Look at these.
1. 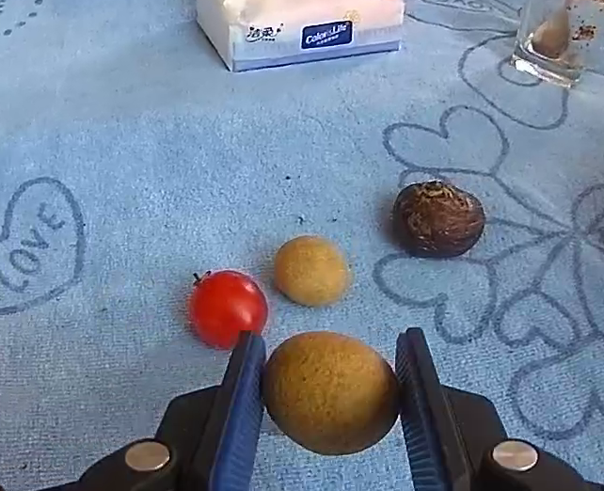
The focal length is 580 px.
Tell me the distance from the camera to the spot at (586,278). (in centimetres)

23.0 cm from the camera.

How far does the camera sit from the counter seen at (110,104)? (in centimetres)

Around 31.0 cm.

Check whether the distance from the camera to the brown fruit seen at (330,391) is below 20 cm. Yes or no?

Yes

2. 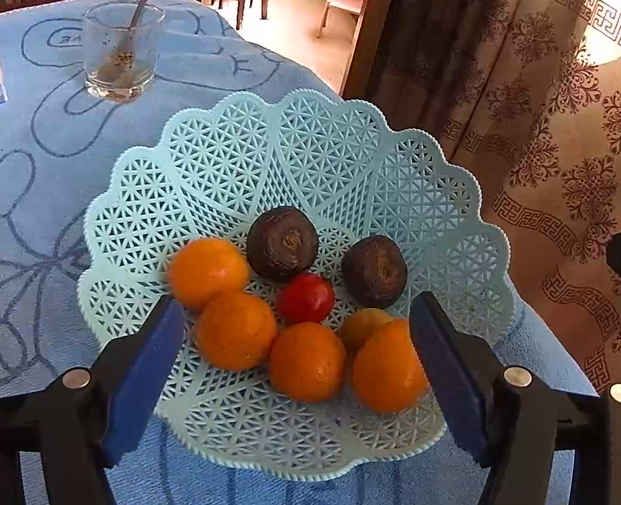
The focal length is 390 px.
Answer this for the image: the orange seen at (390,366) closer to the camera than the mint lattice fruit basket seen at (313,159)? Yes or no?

Yes

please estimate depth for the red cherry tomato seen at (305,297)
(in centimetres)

Close to 19.1 cm.

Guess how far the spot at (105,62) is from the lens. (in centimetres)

Approximately 26.5 cm.

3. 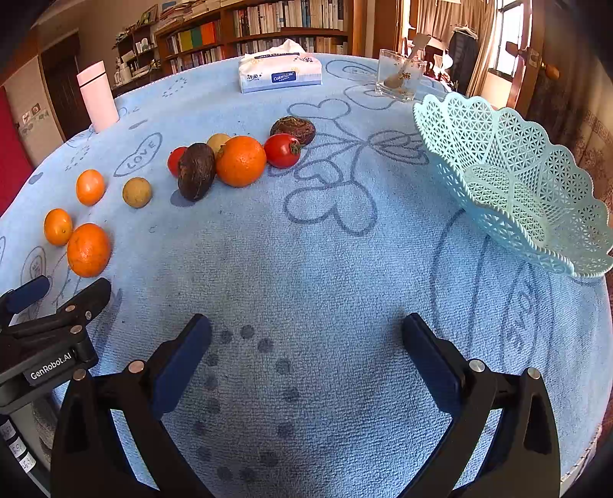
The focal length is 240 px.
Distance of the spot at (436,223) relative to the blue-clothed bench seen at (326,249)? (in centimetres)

About 7.9 cm, straight-line.

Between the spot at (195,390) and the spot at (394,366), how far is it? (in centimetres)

It comes to 9.3 cm.

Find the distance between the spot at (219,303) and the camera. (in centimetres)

The camera is 11.5 cm from the spot at (219,303).

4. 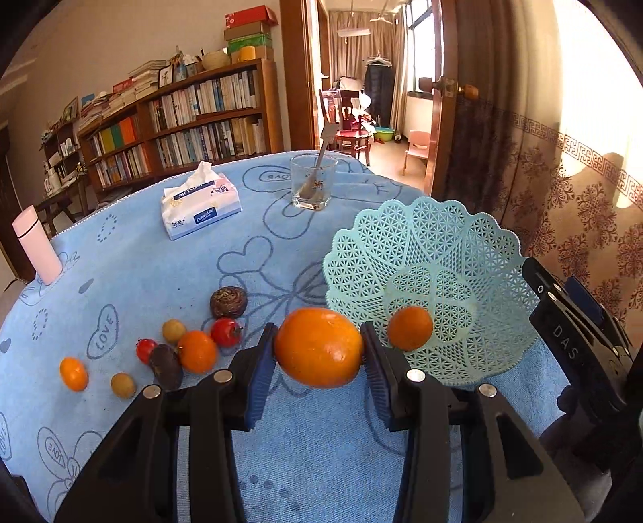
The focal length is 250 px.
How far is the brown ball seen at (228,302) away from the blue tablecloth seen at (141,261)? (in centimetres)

roughly 19.4 cm

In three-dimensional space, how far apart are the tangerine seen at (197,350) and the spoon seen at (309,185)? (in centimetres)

My estimate is 27.0 cm.

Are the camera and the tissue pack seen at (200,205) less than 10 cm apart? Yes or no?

No

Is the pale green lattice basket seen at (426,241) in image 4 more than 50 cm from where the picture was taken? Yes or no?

No

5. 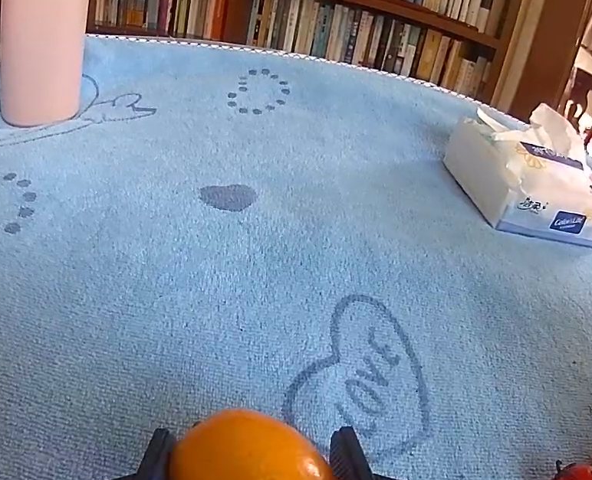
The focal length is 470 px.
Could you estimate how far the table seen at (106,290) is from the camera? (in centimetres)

Approximately 17.6 cm.

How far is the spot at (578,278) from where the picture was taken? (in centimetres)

27.6 cm.

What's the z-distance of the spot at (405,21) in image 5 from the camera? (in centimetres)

That's 119.2 cm.

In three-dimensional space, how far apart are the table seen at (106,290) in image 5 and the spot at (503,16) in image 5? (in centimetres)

roughly 123.2 cm

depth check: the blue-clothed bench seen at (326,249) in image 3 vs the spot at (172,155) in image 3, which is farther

The spot at (172,155) in image 3 is further away.

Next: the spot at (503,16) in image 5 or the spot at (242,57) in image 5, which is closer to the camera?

Going with the spot at (242,57) in image 5.

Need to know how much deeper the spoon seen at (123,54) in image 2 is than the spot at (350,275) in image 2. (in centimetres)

By about 5.1 cm.

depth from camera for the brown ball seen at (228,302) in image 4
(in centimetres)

That's 22.8 cm.

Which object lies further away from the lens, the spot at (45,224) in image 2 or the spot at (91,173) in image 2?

The spot at (91,173) in image 2 is more distant.

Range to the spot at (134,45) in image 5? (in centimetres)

Close to 39.4 cm.

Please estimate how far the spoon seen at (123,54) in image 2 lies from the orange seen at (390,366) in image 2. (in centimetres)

Roughly 29.4 cm in a straight line.

